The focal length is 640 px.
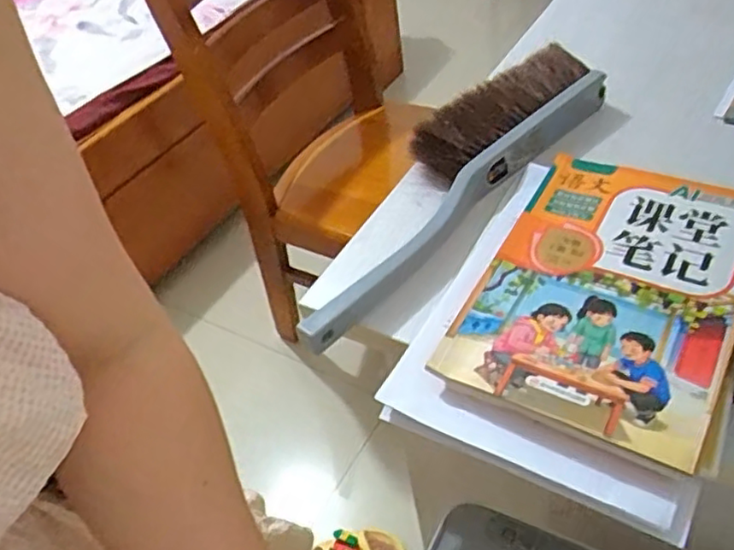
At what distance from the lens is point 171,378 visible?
32.3 centimetres

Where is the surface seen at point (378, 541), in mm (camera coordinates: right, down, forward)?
(21, 465, 1119)

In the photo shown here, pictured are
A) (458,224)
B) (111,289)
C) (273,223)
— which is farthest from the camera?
(273,223)

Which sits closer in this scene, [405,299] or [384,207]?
[405,299]

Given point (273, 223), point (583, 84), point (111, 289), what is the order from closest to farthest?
point (111, 289)
point (583, 84)
point (273, 223)

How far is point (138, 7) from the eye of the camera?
1.86m

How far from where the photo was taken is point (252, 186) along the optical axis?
1.22 meters

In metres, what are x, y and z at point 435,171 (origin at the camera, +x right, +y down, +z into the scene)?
(0.070, -0.106, 0.648)

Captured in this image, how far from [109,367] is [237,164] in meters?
0.92

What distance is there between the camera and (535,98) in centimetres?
65.7

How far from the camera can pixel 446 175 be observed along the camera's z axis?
64.1 centimetres

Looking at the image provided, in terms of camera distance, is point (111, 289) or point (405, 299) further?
point (405, 299)

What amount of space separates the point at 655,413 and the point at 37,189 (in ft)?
1.20

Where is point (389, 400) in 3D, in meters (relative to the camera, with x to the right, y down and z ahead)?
(0.016, 0.092, 0.466)

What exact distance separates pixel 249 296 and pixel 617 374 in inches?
44.93

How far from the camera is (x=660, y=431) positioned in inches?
15.47

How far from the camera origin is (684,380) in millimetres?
411

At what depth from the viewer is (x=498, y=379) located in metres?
0.44

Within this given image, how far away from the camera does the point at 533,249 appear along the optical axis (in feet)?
1.69

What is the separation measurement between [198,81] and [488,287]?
0.75 metres

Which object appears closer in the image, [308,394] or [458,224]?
[458,224]

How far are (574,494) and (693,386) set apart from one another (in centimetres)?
10.5

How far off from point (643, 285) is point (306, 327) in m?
0.26
